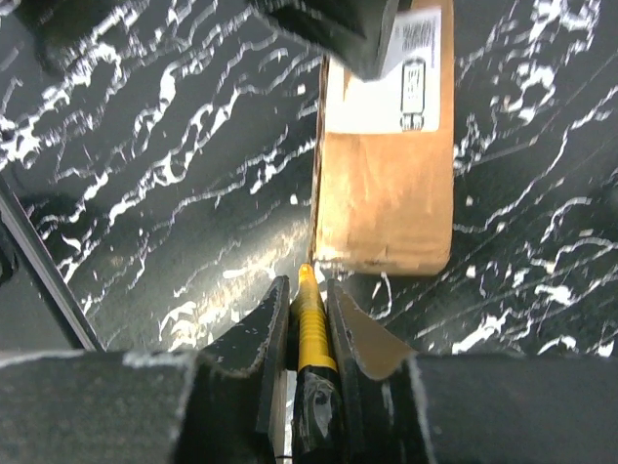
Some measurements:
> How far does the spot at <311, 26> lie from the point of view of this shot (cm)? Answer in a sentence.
Looking through the camera, the spot at <311, 26> is about 18.2 cm away.
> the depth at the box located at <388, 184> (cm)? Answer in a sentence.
The box located at <388, 184> sits 20.6 cm from the camera.
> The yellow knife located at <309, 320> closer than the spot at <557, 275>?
Yes.
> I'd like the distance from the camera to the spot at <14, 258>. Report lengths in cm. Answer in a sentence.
The estimated depth of the spot at <14, 258> from the camera is 34.3 cm.
